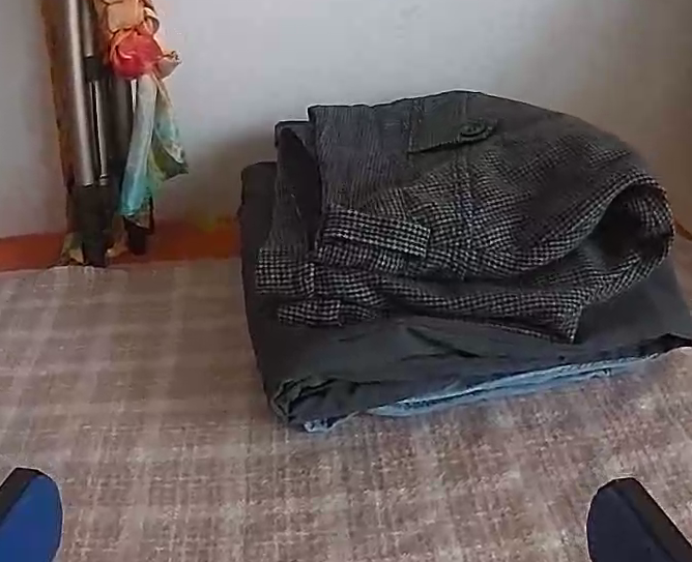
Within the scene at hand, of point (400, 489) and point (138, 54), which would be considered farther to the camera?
point (138, 54)

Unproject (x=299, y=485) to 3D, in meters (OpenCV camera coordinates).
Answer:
(-0.022, 0.099, 0.297)

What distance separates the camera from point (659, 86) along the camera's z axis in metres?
0.537

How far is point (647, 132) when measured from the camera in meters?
0.559

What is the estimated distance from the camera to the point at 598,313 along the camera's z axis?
0.311 m

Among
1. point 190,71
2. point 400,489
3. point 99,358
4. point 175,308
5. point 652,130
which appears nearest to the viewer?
point 400,489

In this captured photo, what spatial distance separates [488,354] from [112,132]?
32.2 centimetres

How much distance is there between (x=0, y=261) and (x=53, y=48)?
0.193m

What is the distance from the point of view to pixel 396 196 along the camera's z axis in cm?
32.8

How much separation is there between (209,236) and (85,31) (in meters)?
0.199

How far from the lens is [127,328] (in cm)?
41.1

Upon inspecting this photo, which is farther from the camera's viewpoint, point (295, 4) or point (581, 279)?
point (295, 4)

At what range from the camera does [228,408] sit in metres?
0.345

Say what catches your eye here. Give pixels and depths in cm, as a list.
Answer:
- checked bed cover (209,461): 31.2 cm

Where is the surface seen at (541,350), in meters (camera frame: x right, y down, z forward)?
(0.096, 0.034, 0.303)

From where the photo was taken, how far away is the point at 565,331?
0.301 metres

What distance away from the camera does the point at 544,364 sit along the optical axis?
1.044 feet

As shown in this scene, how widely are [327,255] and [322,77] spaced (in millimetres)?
249
